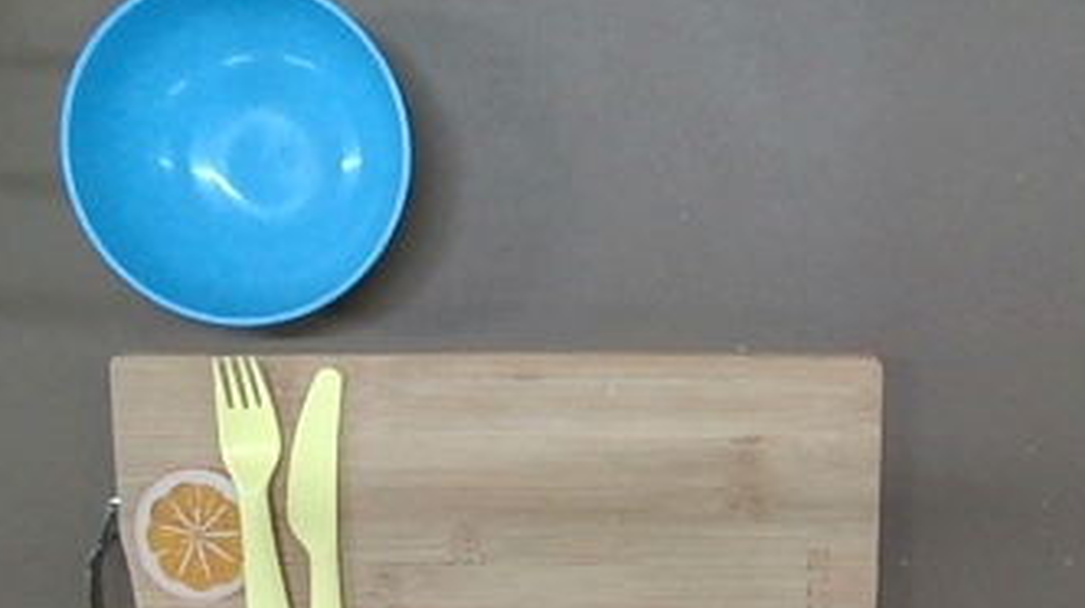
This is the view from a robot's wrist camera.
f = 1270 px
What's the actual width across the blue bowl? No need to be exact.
Approximately 13 centimetres.

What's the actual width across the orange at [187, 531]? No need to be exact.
Approximately 5 centimetres.

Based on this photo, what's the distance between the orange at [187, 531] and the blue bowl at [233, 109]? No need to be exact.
Approximately 18 centimetres.

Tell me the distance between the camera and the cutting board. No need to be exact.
Approximately 55 centimetres.

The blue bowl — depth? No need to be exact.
Approximately 51 centimetres.

